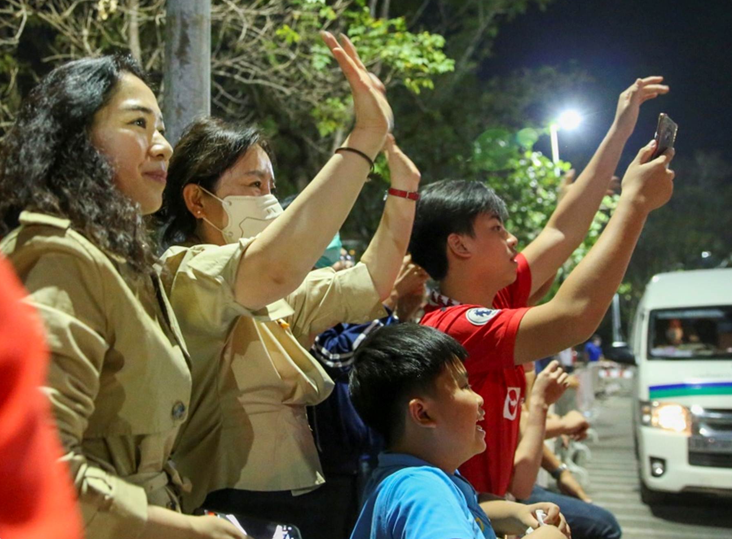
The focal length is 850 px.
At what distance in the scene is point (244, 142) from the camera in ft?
7.92

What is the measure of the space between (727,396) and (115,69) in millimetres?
6872

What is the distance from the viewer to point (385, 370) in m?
2.30

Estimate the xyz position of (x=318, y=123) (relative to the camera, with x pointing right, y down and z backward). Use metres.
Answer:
(-0.56, -1.73, -10.08)

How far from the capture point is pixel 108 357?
1.59 metres

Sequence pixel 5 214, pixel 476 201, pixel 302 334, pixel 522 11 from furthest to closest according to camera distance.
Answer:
pixel 522 11
pixel 476 201
pixel 302 334
pixel 5 214

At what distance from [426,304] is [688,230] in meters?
35.3

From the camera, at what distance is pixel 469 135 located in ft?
46.8

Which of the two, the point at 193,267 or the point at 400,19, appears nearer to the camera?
the point at 193,267

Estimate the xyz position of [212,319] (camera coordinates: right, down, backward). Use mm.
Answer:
(-343, 113, -1905)

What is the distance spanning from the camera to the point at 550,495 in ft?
11.2

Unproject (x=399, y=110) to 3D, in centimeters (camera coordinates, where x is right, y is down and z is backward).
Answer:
(54, -260, -1385)

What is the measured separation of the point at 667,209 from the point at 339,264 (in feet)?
118

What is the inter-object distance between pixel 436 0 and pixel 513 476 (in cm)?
1183

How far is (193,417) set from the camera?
7.05 feet

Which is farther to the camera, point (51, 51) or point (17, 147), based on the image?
point (51, 51)

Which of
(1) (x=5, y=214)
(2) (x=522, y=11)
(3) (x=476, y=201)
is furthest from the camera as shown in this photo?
(2) (x=522, y=11)

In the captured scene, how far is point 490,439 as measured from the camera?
9.03 ft

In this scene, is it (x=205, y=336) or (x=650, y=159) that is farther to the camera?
(x=650, y=159)

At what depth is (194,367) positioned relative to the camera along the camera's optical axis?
2.09 meters

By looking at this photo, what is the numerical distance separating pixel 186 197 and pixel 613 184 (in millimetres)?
2212

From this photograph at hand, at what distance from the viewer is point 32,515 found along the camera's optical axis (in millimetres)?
759

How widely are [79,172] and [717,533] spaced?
7.05 meters
